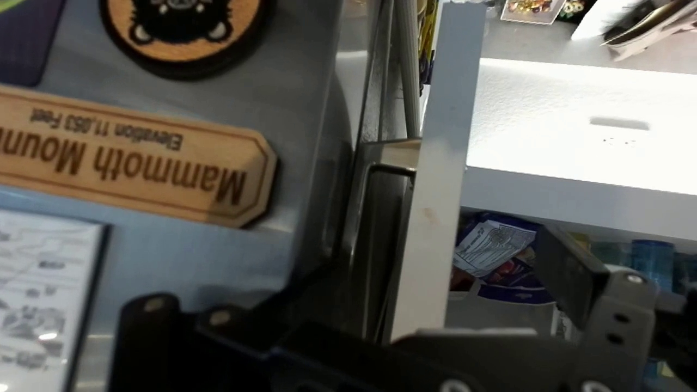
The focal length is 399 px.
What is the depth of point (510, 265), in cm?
62.3
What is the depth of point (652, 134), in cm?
81.7
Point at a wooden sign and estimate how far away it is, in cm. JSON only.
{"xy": [137, 158], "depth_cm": 12.5}
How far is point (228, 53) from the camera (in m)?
0.133
